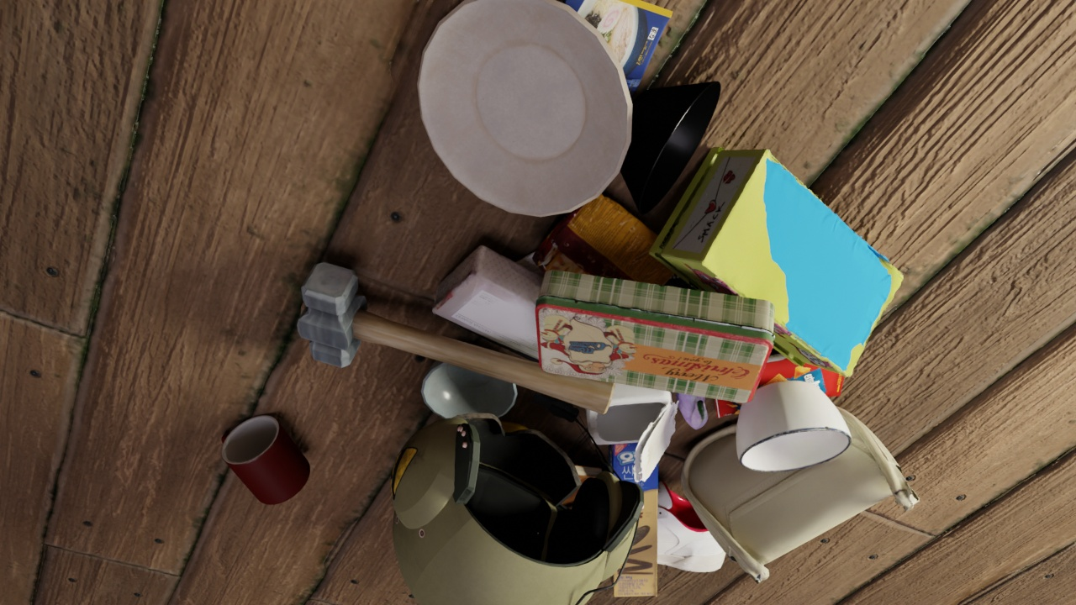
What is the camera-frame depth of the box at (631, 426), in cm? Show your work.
Edges: (636, 386), (636, 481)
Physical size across the line of sight ≈ 10.5 cm
Size in pixels = 481 - 386 = 95 px
Focal length ≈ 770 px
Distance from the camera = focal length × physical size / size in pixels = 770 × 10.5 / 95 = 85.1 cm
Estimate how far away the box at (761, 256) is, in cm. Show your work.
Edges: (686, 189), (873, 330)
Physical size across the line of sight ≈ 21.7 cm
Size in pixels = √((873 - 686)² + (330 - 189)²) = 234 px
Distance from the camera = focal length × physical size / size in pixels = 770 × 21.7 / 234 = 71.4 cm
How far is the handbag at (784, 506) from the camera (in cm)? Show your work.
Edges: (703, 524), (878, 437)
Physical size across the line of sight ≈ 22.9 cm
Size in pixels = √((878 - 703)² + (524 - 437)²) = 195 px
Distance from the camera = focal length × physical size / size in pixels = 770 × 22.9 / 195 = 90.4 cm
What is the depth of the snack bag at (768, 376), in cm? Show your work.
Edges: (715, 402), (844, 379)
Physical size across the line of sight ≈ 14.7 cm
Size in pixels = √((844 - 715)² + (402 - 379)²) = 131 px
Distance from the camera = focal length × physical size / size in pixels = 770 × 14.7 / 131 = 86.4 cm
